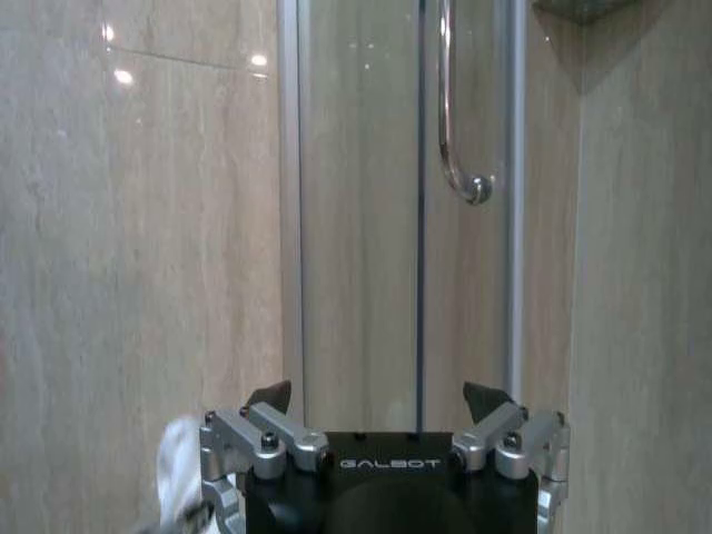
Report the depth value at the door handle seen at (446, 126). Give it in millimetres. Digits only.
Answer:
285
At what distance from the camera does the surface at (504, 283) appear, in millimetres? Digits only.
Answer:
295
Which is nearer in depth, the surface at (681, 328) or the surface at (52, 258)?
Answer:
surface at (52, 258)
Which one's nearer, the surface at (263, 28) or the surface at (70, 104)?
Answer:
surface at (70, 104)
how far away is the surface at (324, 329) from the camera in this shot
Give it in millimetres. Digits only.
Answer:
673
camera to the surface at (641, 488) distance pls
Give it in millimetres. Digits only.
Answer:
949
